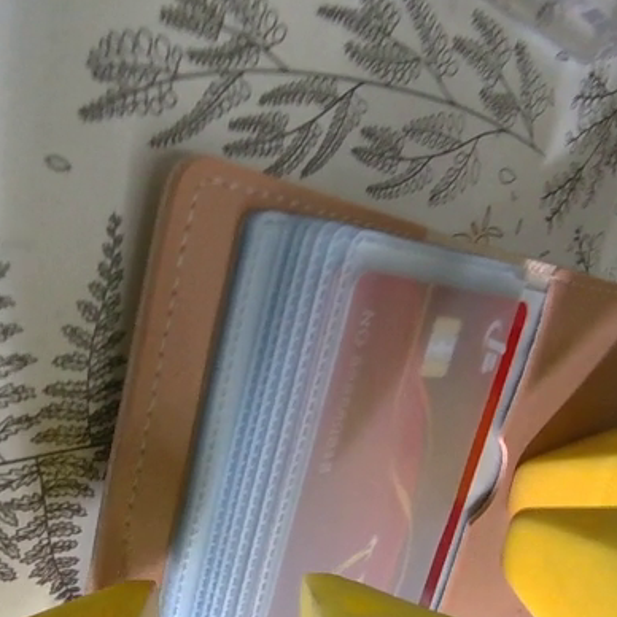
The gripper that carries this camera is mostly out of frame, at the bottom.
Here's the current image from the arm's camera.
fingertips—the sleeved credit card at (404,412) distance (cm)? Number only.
4.6
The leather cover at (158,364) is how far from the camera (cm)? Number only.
8.7
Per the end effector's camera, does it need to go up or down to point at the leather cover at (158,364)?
up
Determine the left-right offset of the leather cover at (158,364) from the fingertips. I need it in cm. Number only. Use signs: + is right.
-1.0
